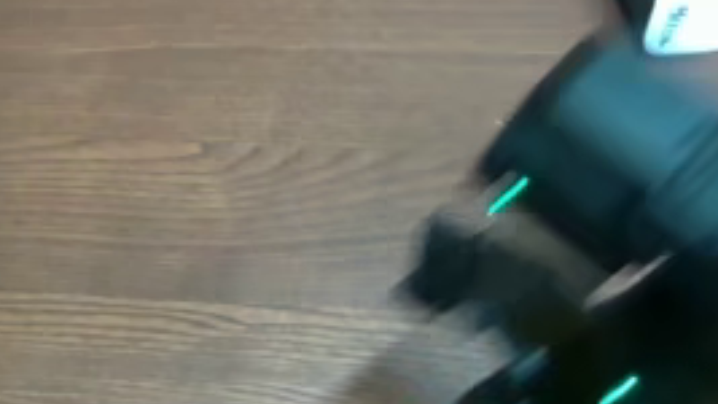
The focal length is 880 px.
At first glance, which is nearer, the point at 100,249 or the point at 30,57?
the point at 100,249

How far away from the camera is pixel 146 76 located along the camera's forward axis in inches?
24.52

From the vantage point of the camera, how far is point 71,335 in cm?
50.4

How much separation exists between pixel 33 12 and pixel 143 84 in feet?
0.384

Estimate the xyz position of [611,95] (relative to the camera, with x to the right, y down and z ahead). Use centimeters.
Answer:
(7.4, -3.1, 28.2)

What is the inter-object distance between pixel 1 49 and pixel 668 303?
519 mm

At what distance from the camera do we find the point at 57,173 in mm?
570

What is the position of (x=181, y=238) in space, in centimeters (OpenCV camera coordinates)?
(-11.4, 2.3, 54.9)

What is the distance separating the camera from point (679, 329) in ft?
0.916

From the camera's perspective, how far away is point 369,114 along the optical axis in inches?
24.25

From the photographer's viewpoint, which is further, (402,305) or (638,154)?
(402,305)

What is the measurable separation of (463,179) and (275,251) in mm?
133

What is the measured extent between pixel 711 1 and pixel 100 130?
1.340 feet

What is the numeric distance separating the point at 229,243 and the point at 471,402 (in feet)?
0.759

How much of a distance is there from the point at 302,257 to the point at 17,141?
0.216 meters

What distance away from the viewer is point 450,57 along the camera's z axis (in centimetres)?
64.9

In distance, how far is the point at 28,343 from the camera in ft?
1.633

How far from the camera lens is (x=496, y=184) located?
0.986 ft

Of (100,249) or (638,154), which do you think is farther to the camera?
(100,249)

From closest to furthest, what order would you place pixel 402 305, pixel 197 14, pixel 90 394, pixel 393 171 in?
pixel 90 394 < pixel 402 305 < pixel 393 171 < pixel 197 14

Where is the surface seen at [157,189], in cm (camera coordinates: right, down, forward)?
(-13.4, -0.8, 56.9)

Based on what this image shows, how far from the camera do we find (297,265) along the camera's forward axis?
544mm

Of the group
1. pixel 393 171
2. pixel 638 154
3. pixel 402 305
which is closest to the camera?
pixel 638 154
